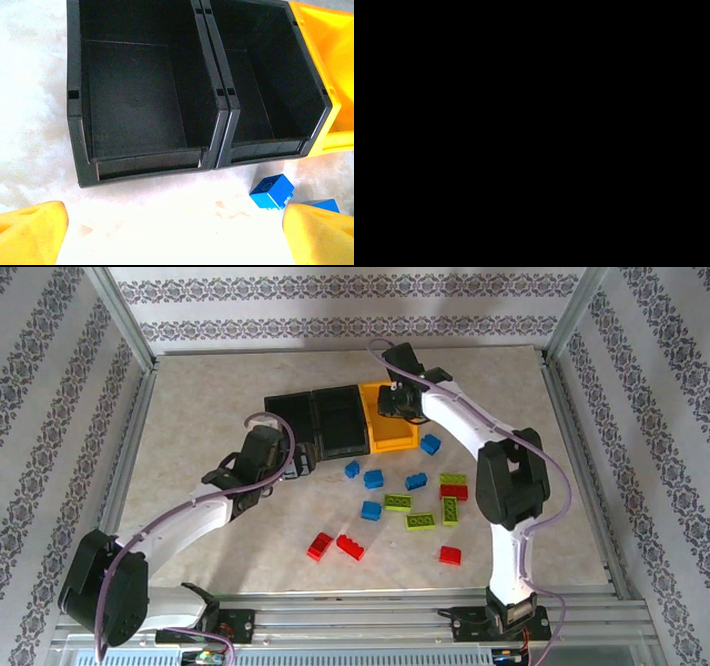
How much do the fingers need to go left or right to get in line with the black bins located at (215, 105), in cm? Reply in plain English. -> From here, 3.3cm to the right.
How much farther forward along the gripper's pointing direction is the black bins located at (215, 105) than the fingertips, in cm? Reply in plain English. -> 10.1cm or so.
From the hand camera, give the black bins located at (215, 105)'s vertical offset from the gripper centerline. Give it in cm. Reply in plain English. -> Moving 1.5cm up aligns it.
